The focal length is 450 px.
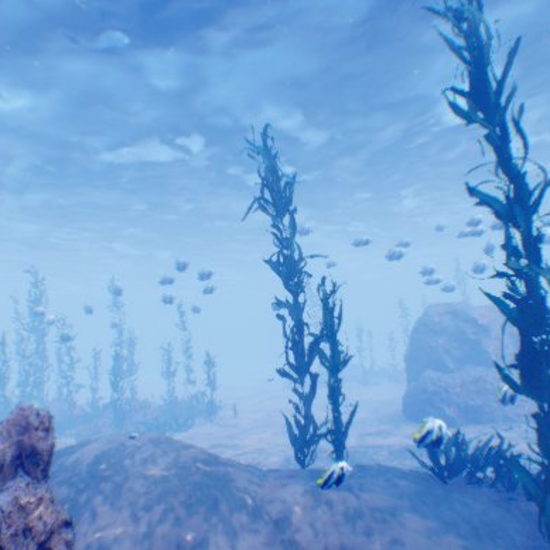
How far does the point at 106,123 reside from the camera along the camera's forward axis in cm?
1872

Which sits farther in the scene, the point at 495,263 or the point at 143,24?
the point at 495,263

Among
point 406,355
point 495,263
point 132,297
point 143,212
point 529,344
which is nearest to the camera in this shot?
point 529,344

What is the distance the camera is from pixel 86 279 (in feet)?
186

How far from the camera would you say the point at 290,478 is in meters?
7.21

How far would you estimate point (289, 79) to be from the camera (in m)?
16.5

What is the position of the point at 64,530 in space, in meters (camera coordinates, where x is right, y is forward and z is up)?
(-1.98, 4.19, -2.41)

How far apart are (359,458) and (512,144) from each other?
19445 millimetres

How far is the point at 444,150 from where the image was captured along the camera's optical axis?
23.9 metres

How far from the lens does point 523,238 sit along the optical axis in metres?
5.86

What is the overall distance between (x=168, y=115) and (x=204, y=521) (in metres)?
16.0

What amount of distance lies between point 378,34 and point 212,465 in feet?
44.2

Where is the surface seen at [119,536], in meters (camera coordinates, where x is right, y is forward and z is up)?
(-2.03, 5.81, -3.43)

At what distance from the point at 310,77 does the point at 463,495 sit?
14.3m

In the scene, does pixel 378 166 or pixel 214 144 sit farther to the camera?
pixel 378 166

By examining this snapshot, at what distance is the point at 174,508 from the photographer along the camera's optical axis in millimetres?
6197

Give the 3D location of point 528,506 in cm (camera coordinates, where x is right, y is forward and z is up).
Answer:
(378, 655, -347)

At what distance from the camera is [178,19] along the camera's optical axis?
13151 millimetres

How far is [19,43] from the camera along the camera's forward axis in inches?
539

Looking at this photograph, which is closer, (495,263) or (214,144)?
(214,144)

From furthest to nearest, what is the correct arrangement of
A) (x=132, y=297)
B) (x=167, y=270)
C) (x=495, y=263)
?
(x=132, y=297)
(x=495, y=263)
(x=167, y=270)

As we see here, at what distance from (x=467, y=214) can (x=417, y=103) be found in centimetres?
2155

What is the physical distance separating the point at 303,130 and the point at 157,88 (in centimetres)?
680
